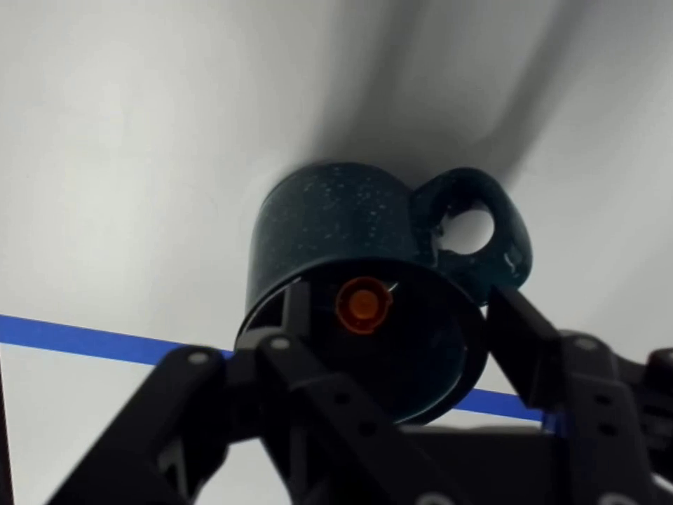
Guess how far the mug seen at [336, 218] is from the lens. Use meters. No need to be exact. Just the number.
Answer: 0.21
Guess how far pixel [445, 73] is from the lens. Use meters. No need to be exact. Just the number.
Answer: 0.24
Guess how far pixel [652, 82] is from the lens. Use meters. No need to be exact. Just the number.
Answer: 0.25
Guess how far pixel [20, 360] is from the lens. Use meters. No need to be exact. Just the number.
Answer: 0.31
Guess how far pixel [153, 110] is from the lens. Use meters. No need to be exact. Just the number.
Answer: 0.23
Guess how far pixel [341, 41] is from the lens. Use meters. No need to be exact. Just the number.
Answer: 0.23
